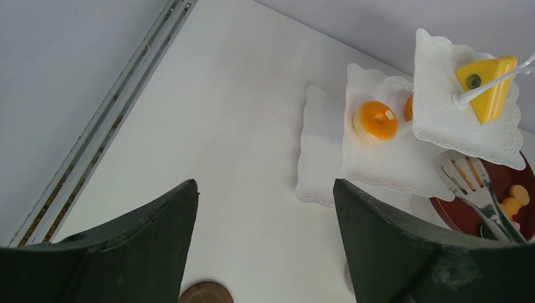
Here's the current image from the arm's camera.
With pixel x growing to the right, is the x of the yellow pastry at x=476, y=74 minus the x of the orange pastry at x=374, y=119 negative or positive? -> Positive.
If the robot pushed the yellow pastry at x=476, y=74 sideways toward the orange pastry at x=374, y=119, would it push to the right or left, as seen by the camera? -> Left.
